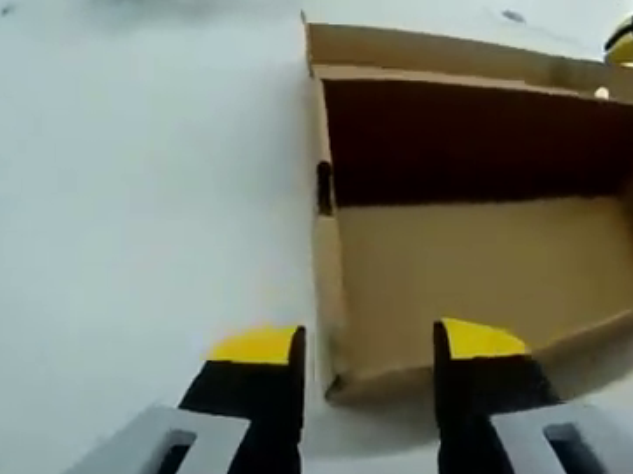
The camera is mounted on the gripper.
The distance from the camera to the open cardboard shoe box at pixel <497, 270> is 229mm.
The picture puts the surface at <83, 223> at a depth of 235mm.
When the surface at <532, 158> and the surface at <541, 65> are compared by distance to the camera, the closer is the surface at <532, 158>.
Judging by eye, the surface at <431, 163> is 248mm from the camera.
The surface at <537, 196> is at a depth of 261mm.
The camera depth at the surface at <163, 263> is 225mm.
